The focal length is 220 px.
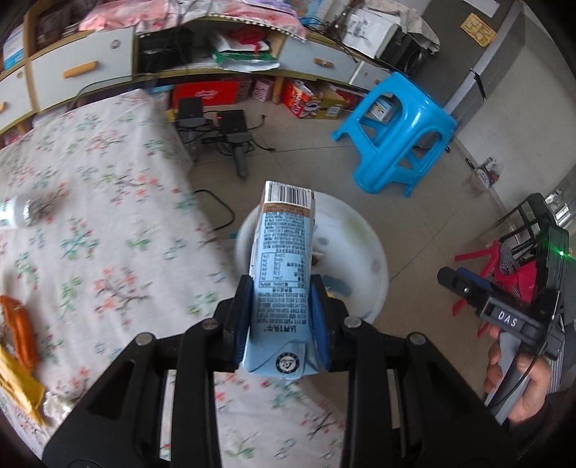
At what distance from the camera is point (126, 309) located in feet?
0.451

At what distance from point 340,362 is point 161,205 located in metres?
0.200

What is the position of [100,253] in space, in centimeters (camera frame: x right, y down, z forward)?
(-16.0, 2.4, 15.0)

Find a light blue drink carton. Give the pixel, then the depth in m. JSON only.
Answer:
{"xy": [283, 266], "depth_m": 0.108}

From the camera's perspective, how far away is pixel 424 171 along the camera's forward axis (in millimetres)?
841

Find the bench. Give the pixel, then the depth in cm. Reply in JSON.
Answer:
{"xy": [108, 234], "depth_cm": 16.1}

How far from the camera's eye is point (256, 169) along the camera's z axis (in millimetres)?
705

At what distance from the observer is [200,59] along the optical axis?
1.998 feet

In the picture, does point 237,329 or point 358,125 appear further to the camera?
point 358,125

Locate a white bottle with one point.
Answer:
[18, 212]

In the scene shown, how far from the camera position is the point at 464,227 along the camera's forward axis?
1.103m

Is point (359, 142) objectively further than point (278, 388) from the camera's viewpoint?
Yes

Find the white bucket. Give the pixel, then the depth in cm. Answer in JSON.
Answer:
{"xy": [374, 266], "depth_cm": 26.8}

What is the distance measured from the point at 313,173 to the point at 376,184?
277mm

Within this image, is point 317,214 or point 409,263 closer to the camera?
point 317,214

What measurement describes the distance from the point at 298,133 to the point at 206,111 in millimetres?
405

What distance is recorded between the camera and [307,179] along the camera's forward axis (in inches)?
30.00

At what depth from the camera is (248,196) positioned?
642mm

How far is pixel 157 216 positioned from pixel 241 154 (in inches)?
19.40

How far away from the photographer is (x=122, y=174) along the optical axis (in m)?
0.194

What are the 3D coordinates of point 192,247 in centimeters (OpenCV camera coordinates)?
(-7.7, 1.8, 18.6)
